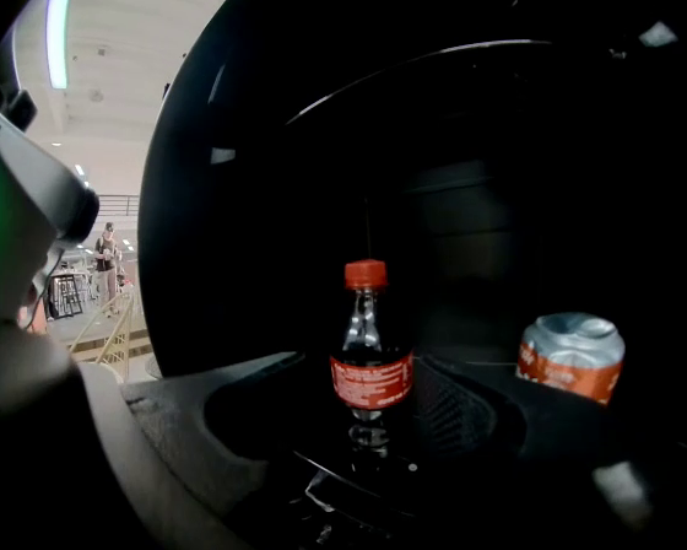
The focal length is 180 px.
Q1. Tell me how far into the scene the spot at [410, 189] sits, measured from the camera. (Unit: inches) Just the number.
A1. 11.1

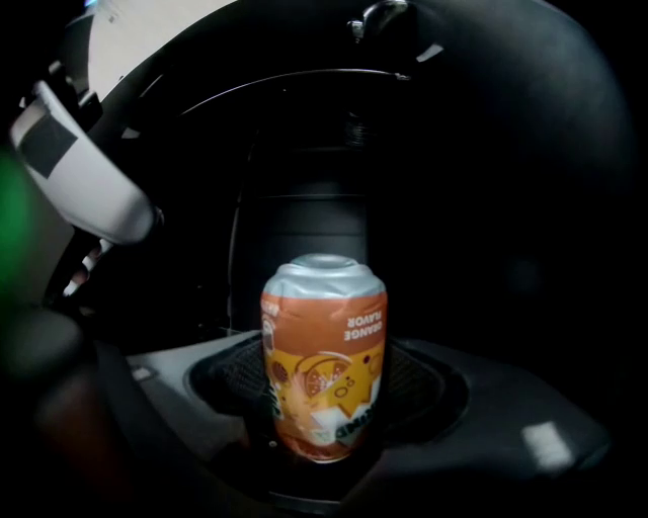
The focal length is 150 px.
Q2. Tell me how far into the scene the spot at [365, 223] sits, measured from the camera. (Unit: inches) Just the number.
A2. 11.3

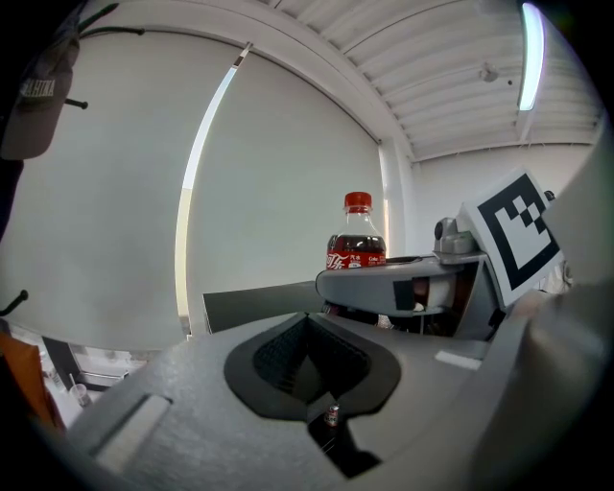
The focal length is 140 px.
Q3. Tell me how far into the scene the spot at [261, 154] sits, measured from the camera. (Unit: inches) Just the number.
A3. 25.2

